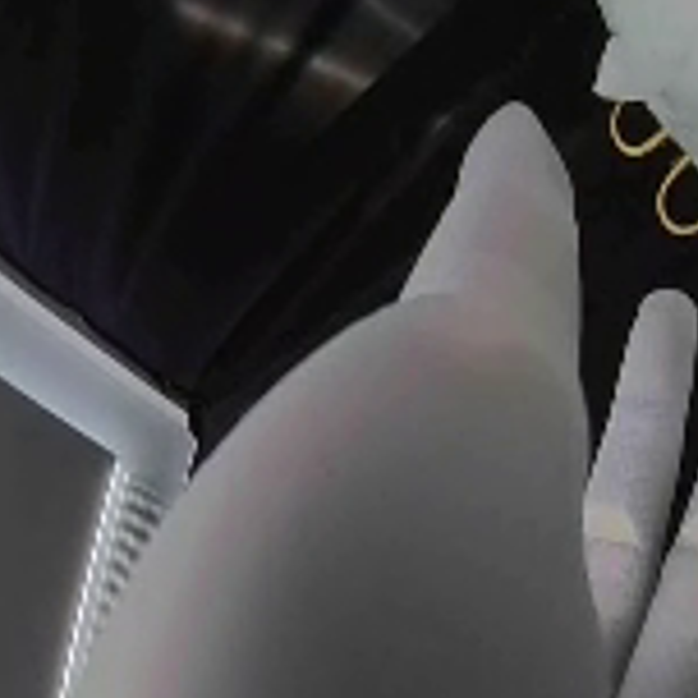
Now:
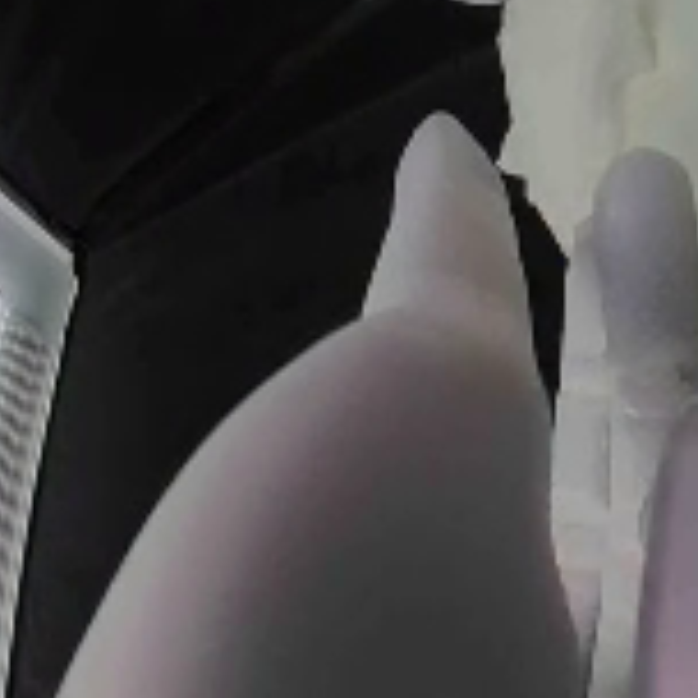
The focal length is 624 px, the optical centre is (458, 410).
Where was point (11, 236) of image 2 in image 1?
[127, 403]
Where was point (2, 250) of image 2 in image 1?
[119, 417]
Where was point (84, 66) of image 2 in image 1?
[184, 228]
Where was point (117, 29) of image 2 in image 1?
[211, 188]
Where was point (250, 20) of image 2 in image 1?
[340, 159]
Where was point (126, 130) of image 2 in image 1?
[231, 288]
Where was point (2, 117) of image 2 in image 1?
[109, 287]
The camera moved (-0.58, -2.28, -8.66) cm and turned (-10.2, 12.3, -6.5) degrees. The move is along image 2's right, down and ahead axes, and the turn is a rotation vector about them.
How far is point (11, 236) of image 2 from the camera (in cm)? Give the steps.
Match in image 1: (127, 403)
Lens distortion: too large to triangulate
Depth by eye ≈ 147.2 cm
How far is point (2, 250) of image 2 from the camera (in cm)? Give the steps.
Match in image 1: (119, 417)
Lens distortion: too large to triangulate
Depth by eye ≈ 144.2 cm
